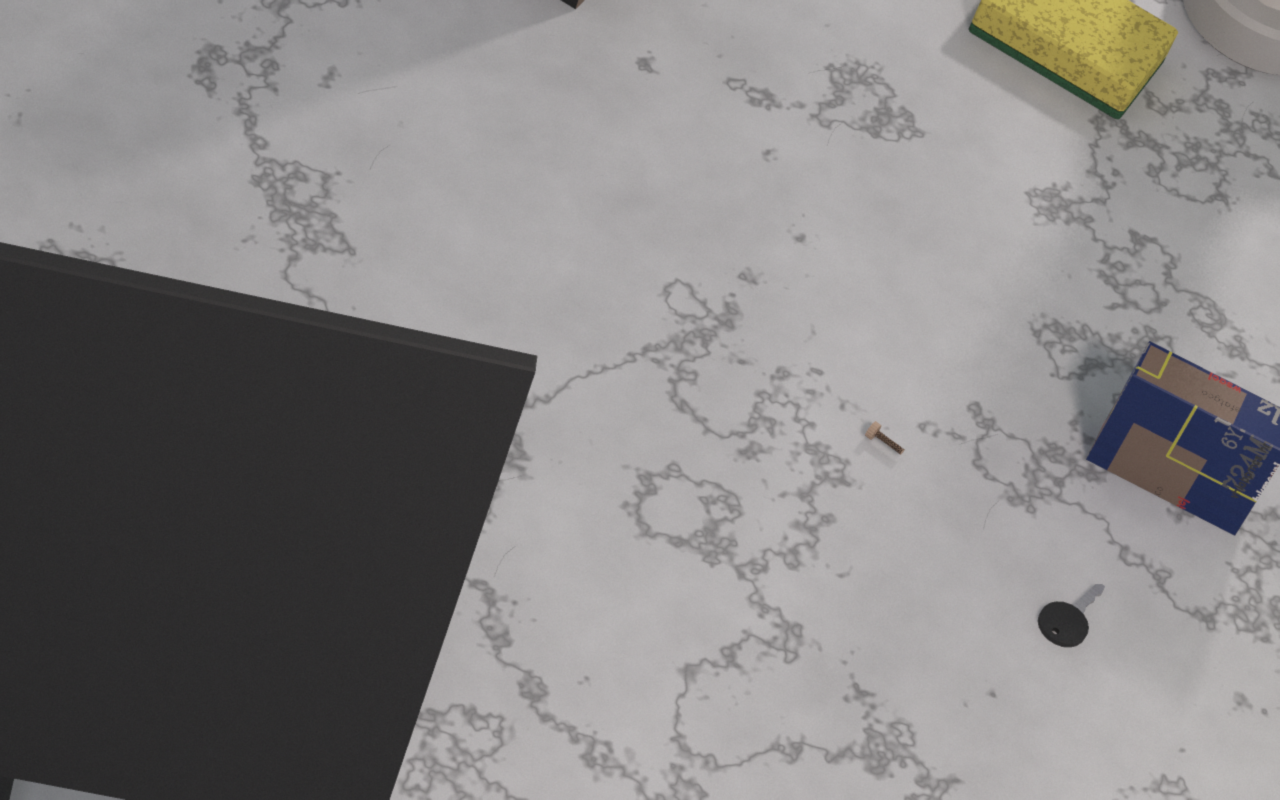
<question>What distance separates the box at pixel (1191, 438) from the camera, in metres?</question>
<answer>around 1.78m</answer>
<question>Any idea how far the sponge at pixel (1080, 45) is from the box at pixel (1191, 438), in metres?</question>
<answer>around 0.31m</answer>
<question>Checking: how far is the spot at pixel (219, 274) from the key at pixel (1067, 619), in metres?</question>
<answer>around 0.47m</answer>
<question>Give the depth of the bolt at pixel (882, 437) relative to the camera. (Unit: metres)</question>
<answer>around 1.79m</answer>
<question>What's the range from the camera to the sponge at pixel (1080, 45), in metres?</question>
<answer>around 1.99m</answer>
